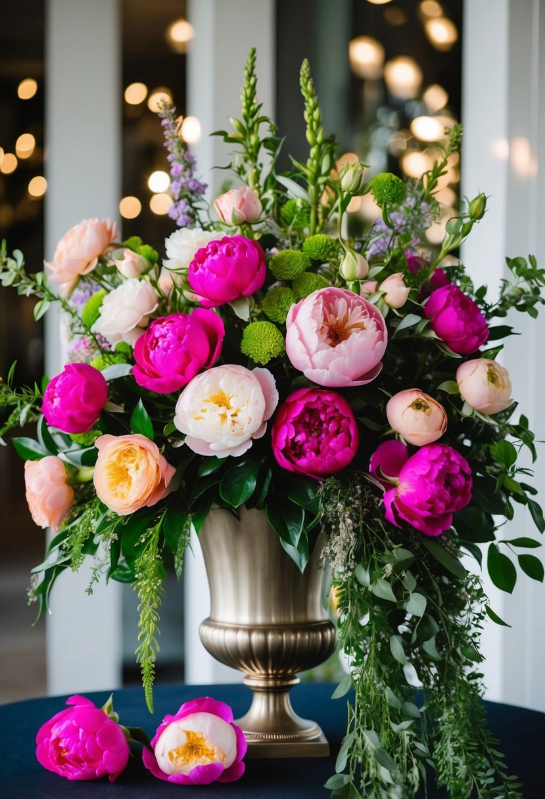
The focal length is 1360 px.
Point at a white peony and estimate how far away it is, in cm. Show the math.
Pixel: (226, 409)
Endpoints: (185, 435), (273, 378)
Size in pixels = √((273 - 185)² + (435 - 378)²) = 105 px
Real size ≈ 10.0 cm
Depth = focal length × real size / size in pixels = 1360 × 10.0 / 105 = 129.5 cm
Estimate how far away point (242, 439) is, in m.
1.30
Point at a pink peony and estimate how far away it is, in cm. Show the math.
Pixel: (197, 746)
Endpoints: (144, 761), (242, 732)
Size in pixels = √((242 - 144)² + (761 - 732)²) = 102 px
Real size ≈ 10.2 cm
Depth = focal length × real size / size in pixels = 1360 × 10.2 / 102 = 136.0 cm
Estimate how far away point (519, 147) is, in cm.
205.1
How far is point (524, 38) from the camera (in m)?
2.06
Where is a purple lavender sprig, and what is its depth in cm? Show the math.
Pixel: (180, 172)
Endpoints: (167, 103), (191, 226)
Size in pixels = √((191 - 167)² + (226 - 103)²) = 125 px
Real size ≈ 14.1 cm
Depth = focal length × real size / size in pixels = 1360 × 14.1 / 125 = 153.4 cm
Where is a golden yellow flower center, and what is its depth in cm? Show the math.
Pixel: (195, 751)
Endpoints: (169, 751), (225, 753)
Size in pixels = √((225 - 169)² + (753 - 751)²) = 56 px
Real size ≈ 5.6 cm
Depth = focal length × real size / size in pixels = 1360 × 5.6 / 56 = 136.0 cm
